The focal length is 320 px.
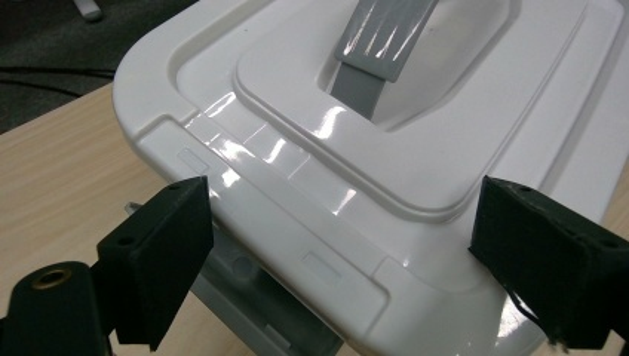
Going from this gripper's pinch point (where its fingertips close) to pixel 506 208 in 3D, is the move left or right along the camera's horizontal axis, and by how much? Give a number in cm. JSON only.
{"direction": "right", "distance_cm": 3.6}

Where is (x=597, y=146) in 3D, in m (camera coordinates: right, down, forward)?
(0.094, -0.011, 0.106)

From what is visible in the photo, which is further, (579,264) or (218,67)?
(218,67)

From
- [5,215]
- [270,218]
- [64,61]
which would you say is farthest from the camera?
[64,61]

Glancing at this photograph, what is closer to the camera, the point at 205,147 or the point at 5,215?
the point at 205,147

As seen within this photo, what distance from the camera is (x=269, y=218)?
0.09 m

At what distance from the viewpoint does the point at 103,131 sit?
271 mm

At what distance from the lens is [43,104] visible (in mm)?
1081

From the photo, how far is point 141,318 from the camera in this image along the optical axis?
6.1cm

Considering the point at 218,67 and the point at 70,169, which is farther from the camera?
the point at 70,169

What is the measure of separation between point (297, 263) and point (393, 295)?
2.5 centimetres

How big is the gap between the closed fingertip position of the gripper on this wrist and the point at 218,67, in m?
0.07

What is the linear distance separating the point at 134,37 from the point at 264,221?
146.7 centimetres

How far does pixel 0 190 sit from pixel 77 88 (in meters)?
1.11

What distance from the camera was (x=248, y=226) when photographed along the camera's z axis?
0.09 m

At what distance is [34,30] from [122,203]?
1.51m

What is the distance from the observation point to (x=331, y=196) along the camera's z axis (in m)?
0.10

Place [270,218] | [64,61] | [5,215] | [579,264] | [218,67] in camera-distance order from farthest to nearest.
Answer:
[64,61] > [5,215] > [218,67] > [270,218] > [579,264]

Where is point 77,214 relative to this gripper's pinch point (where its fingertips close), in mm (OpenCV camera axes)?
(-183, 19, 121)

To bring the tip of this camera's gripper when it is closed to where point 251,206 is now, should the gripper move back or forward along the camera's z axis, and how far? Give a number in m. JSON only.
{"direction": "back", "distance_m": 0.025}

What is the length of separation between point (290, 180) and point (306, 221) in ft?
0.05

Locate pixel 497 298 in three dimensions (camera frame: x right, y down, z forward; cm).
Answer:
(4.7, 3.1, 8.1)

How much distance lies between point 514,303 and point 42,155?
32.7 cm

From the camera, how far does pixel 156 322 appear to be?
0.212 ft

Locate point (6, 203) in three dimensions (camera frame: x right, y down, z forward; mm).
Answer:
(-228, 19, 237)

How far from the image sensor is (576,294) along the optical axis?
0.06m

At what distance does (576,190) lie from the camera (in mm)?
98
